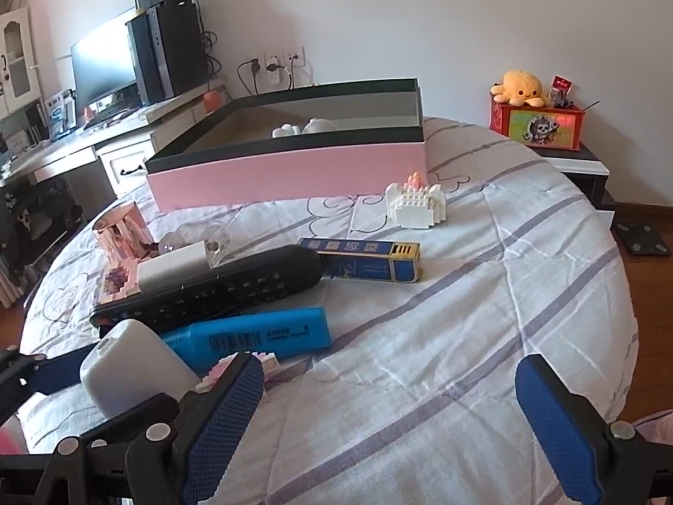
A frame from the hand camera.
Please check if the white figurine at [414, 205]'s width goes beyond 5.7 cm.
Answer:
No.
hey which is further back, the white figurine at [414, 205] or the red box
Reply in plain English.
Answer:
Given the white figurine at [414, 205] and the red box, the farther one from the lens is the red box.
